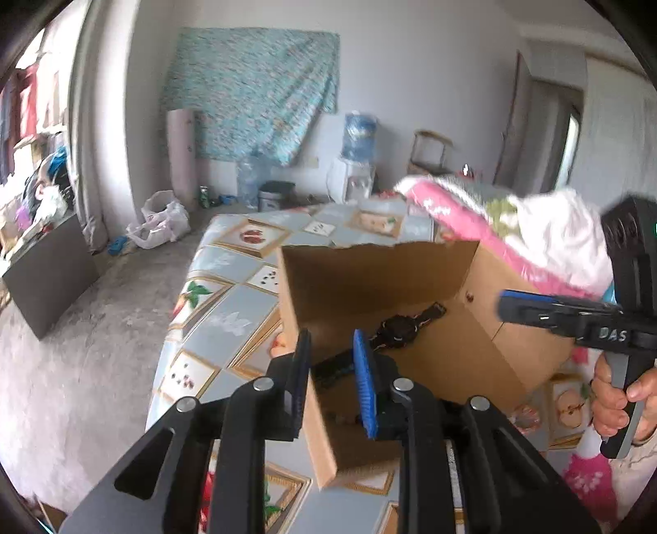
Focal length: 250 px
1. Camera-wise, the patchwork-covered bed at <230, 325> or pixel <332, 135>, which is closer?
The patchwork-covered bed at <230, 325> is closest.
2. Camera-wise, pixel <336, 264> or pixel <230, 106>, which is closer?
Pixel <336, 264> is closest.
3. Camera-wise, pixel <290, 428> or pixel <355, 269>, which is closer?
Pixel <290, 428> is closest.
